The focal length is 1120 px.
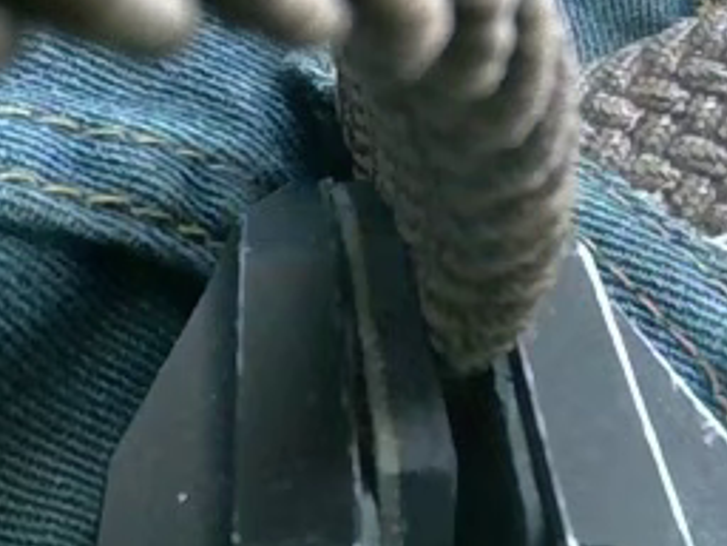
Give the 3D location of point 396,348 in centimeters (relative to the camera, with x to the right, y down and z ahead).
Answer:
(0.2, 0.4, 6.7)

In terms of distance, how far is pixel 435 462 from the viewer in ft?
0.20

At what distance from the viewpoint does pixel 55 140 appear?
0.284 feet

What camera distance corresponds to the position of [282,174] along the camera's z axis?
9.6 cm

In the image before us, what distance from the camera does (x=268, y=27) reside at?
0.05 metres

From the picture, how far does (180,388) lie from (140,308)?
2.4cm

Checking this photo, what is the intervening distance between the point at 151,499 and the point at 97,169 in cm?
3.5

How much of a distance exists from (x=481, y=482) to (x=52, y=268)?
0.04m

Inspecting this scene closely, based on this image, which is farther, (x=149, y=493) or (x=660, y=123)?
(x=660, y=123)

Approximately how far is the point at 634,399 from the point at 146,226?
1.60 inches

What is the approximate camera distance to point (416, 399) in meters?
0.06

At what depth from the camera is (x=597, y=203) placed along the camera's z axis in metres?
0.10

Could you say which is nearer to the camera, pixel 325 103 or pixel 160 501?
pixel 160 501

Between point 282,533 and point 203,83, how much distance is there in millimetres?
52

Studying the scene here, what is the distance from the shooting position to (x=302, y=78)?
102 millimetres

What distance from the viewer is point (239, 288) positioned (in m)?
0.07

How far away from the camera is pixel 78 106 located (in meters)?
0.09

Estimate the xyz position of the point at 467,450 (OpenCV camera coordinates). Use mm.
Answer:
(6, 10, 67)

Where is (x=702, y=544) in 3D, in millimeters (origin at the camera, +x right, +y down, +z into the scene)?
(18, 14, 60)

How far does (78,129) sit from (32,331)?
1.7 cm

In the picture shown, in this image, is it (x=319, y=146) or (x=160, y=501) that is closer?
(x=160, y=501)
